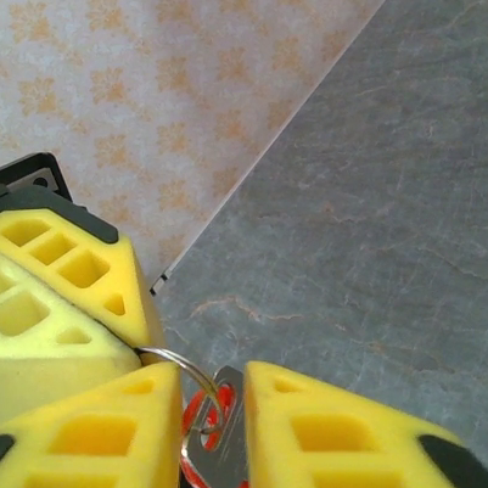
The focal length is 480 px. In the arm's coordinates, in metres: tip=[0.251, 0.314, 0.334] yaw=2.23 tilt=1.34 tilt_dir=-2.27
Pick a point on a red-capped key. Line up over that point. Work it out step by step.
Red-capped key: at (213, 459)
Going straight down, the gripper lands: right of the picture
Offset right in the picture ≈ -0.022 m
Offset up in the picture ≈ -0.003 m
Picture right, in the arm's axes = (cos(yaw), sin(yaw)) = (cos(2.23), sin(2.23)) = (-0.612, 0.790)
Picture up, in the arm's axes = (-sin(yaw), cos(yaw)) = (-0.790, -0.612)
Move = offset right × picture right + offset up × picture up = -0.022 × (-0.612, 0.790) + (-0.003) × (-0.790, -0.612) = (0.016, -0.016) m
Goal = tip + move = (0.251, 0.314) + (0.016, -0.016) = (0.267, 0.298) m
Distance to move = √(0.016² + (-0.016)²) = 0.023 m
Lined up already (within 0.02 m)? 0.023 ≥ 0.02, so no
